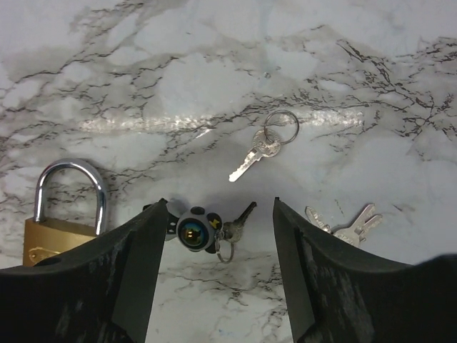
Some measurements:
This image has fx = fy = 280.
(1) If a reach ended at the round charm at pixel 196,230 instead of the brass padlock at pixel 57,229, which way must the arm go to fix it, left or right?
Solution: left
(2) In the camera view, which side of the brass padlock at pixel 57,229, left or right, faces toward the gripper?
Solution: right
